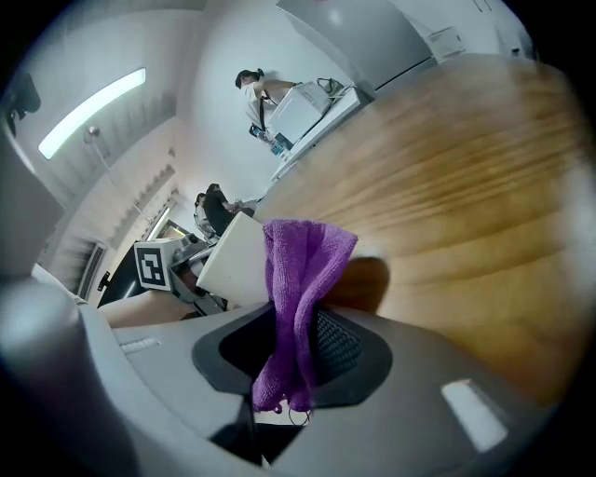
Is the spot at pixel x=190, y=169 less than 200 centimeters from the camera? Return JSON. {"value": false}
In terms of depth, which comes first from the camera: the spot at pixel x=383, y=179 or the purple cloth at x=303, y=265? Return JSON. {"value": "purple cloth at x=303, y=265"}
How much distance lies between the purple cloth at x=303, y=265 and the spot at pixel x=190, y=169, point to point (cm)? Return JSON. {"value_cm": 412.3}
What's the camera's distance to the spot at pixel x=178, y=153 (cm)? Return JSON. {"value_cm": 245.5}
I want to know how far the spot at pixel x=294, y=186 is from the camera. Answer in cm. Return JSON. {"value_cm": 40.1}
